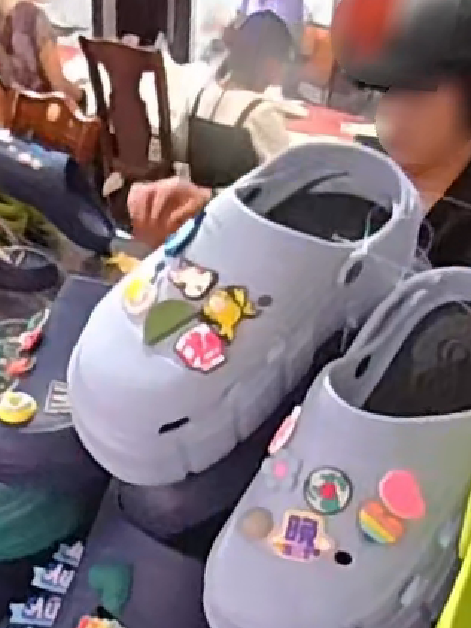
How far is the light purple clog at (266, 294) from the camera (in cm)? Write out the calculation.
Opposite edges: (88, 454), (386, 157)
Actual size ≈ 24.3 cm
Size in the image = sqrt((386 - 88)^2 + (454 - 157)^2) = 421 px
Focal length ≈ 880 px
Depth = focal length * actual size / size in the image = 880 * 24.3 / 421 = 50.8 cm
